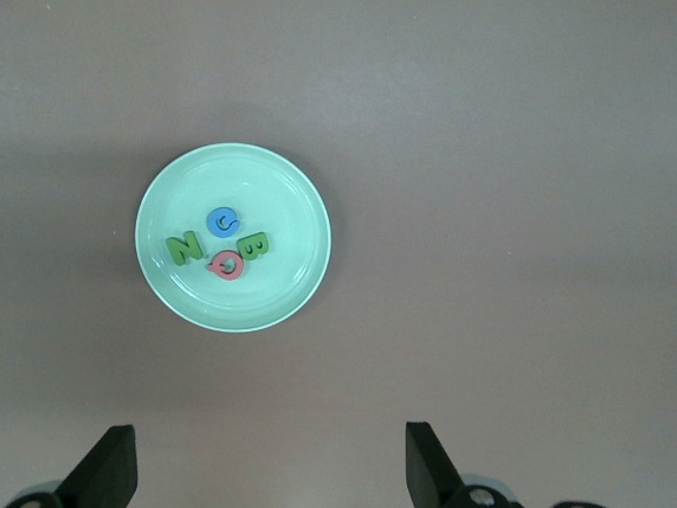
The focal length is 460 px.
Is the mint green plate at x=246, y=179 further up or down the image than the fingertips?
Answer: Up.
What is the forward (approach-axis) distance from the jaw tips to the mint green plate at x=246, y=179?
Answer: Roughly 12.6 inches.
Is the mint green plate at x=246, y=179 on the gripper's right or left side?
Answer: Left.
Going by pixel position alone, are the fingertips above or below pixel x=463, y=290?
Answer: Below.
